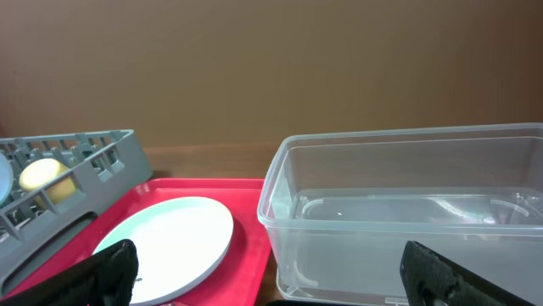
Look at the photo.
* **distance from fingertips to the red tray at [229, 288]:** 234mm
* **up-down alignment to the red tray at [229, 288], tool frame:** 185mm down
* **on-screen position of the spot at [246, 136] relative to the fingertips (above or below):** above
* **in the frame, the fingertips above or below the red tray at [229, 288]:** above
